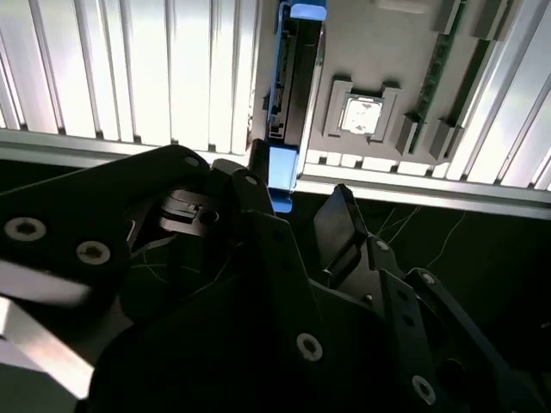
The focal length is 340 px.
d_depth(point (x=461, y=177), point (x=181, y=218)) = 27.6 cm.
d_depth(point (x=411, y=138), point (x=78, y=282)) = 26.0 cm.
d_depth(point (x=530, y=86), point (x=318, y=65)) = 14.8 cm.
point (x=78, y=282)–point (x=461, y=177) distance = 40.4 cm.
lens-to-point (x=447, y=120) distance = 33.4 cm.
